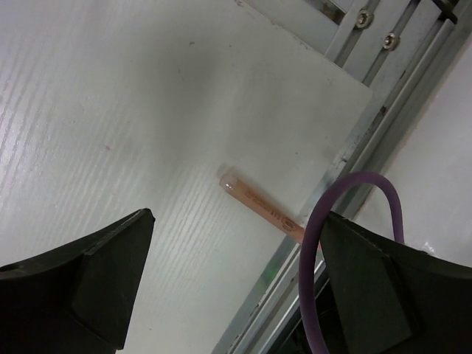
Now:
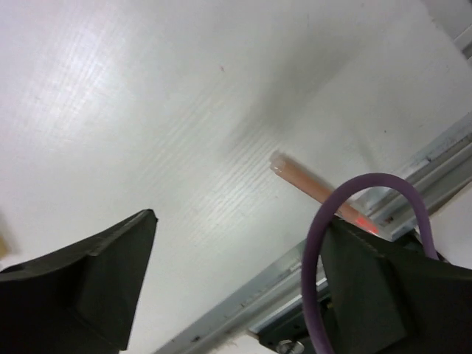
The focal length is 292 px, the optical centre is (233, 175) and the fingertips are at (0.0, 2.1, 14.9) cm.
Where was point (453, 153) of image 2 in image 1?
[363, 147]
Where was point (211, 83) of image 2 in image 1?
[100, 166]
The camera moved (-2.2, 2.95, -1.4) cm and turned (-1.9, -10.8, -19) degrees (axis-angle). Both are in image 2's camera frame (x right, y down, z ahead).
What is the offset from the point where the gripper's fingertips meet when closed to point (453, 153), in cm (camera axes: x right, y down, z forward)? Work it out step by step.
Same point in image 1: (363, 147)
Lens distortion: small
With the camera's turn undone = (363, 147) rotated by (1.9, 10.8, 19) degrees = (439, 192)
Shift in y = 192 - 153 = 39 px
Pixels from centre = 192 - 175 = 17 px
Depth = (focal length * move down - pixels from centre * move ahead) / shift = (292 * 2.95 - 17 * (-1.4)) / 39 = (861.4 - (-23.8)) / 39 = 885.2 / 39 = 22.7 cm
Right of the camera ≈ 17.4 cm
Down from the camera ≈ -1.7 cm
Offset = (right, down, depth) - fingertips = (17.4, -1.7, 22.7) - (0.0, 2.1, 14.9) = (17.4, -3.8, 7.8) cm
Would the fingertips close on that exact spot? no
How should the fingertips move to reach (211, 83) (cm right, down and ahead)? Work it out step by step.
Same point in image 1: (100, 166)
Lens distortion: small
With the camera's turn undone = (100, 166) rotated by (1.9, 10.8, 19) degrees = (172, 126)
Shift in y = 126 - 83 = 43 px
Pixels from centre = 126 - 175 = -49 px
Depth = (focal length * move down - pixels from centre * move ahead) / shift = (292 * 2.95 - (-49) * (-1.4)) / 43 = (861.4 - 68.6) / 43 = 792.8 / 43 = 18.4 cm
Right of the camera = (x - centre x) * depth / focal length = (211 - 233) * 18.4 / 292 = -1.4 cm
Down from the camera = (y - centre y) * depth / focal length = (83 - 175) * 18.4 / 292 = -5.8 cm
Offset = (right, down, depth) - fingertips = (-1.4, -5.8, 18.4) - (0.0, 2.1, 14.9) = (-1.4, -7.9, 3.5) cm
Would the fingertips close on that exact spot? no
